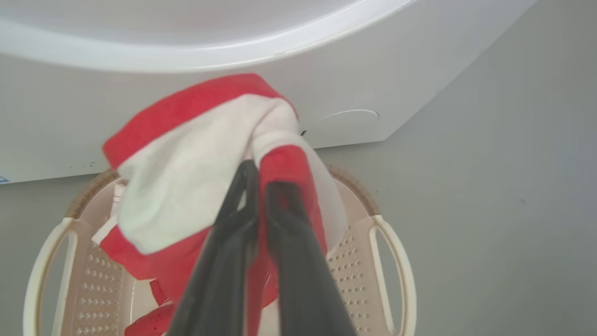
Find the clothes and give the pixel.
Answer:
[180, 183]

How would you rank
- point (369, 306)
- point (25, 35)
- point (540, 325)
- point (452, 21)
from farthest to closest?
1. point (540, 325)
2. point (369, 306)
3. point (452, 21)
4. point (25, 35)

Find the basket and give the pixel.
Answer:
(51, 261)

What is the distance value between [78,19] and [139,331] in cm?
32.2

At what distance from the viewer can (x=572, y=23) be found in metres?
0.821

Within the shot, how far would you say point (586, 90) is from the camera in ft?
2.381

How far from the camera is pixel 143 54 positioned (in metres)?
0.242

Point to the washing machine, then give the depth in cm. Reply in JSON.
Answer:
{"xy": [180, 21], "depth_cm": 23.1}

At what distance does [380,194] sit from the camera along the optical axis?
523 mm

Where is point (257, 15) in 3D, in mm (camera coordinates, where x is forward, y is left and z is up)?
(242, 33, 120)

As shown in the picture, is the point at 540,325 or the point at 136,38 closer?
the point at 136,38

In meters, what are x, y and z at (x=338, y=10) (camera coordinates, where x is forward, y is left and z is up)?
(0.254, -0.032, 0.127)

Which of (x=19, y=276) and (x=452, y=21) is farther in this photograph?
(x=19, y=276)

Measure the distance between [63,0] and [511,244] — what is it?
64.7cm

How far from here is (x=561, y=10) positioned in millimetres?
834

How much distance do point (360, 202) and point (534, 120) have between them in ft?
1.719

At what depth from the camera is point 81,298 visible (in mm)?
276

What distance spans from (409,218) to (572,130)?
43.1 cm

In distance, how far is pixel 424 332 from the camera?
45.7 centimetres

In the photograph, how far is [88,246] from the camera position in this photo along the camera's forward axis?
28.7 centimetres
